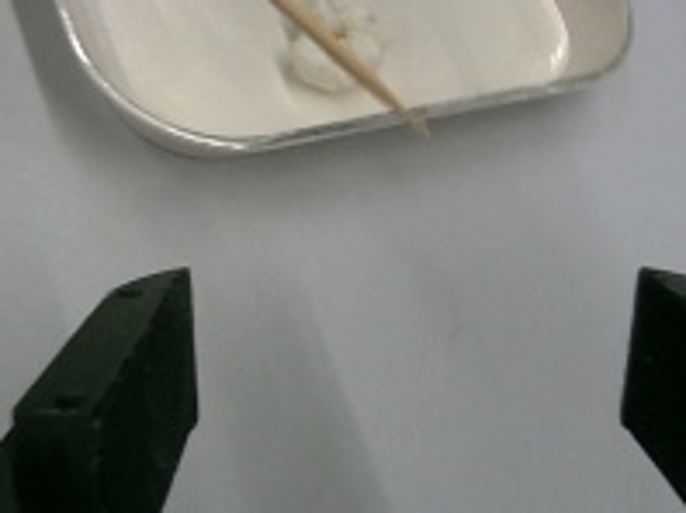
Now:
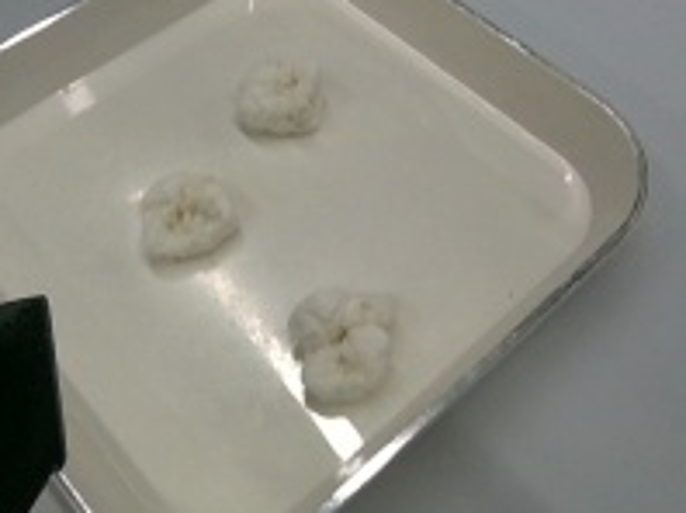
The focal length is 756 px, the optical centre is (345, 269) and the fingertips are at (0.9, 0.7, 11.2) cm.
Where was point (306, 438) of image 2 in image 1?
[271, 97]
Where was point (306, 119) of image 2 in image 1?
out of view
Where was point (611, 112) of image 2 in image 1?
out of view
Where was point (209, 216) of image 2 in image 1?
out of view
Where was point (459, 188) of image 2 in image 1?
out of view
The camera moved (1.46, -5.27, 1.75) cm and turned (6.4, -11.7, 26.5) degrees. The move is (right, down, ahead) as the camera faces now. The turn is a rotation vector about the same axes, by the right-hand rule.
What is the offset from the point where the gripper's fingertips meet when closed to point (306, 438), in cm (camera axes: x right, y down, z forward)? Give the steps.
In image 1: (271, 97)
Lens distortion: small
Corrected for the turn = (271, 97) rotated by (-6.4, 11.7, -26.5) degrees = (372, 197)
Shift in y = 197 − 438 = -241 px
Pixels from centre = 197 − 269 = -72 px
Depth = (focal length × move down − pixels from centre × move ahead) ÷ shift = (756 × (-5.27) − (-72) × 1.75) ÷ (-241) = (-3984.12 − (-126)) ÷ (-241) = -3858.12 ÷ (-241) = 16.0 cm
Right of the camera = (x − centre x) × depth ÷ focal length = (306 − 345) × 16.0 ÷ 756 = -0.8 cm
Down from the camera = (y − centre y) × depth ÷ focal length = (438 − 269) × 16.0 ÷ 756 = 3.6 cm
From the fingertips = (right, down, depth) − fingertips = (-0.8, 3.6, 16.0) − (0.9, 0.7, 11.2) = (-1.7, 2.9, 4.8) cm
Between the fingers? no
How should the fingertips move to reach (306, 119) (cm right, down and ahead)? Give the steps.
In image 1: out of view, so can't triangulate
Depth by eye ≈ 19.7 cm
Right of the camera = (x − centre x) × depth ÷ focal length = (306 − 345) × 19.7 ÷ 756 = -1.0 cm
Down from the camera = (y − centre y) × depth ÷ focal length = (119 − 269) × 19.7 ÷ 756 = -3.9 cm
From the fingertips = (right, down, depth) − fingertips = (-1.0, -3.9, 19.7) − (0.9, 0.7, 11.2) = (-1.9, -4.6, 8.5) cm
Between the fingers? no
